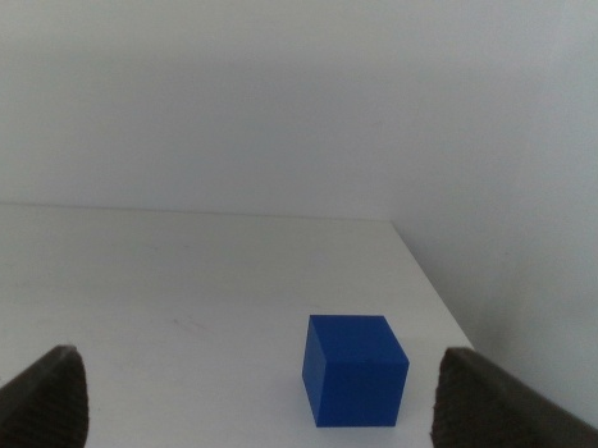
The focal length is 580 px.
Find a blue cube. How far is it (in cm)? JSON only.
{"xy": [352, 369], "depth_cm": 33.3}
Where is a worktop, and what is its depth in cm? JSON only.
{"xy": [82, 282], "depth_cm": 50.5}
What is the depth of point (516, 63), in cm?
59.1
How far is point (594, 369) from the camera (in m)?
0.50
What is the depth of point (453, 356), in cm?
11.1
